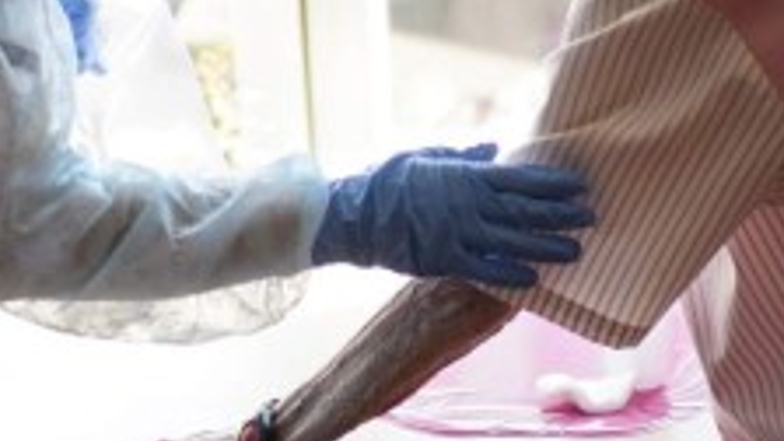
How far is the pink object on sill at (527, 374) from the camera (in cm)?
222.3
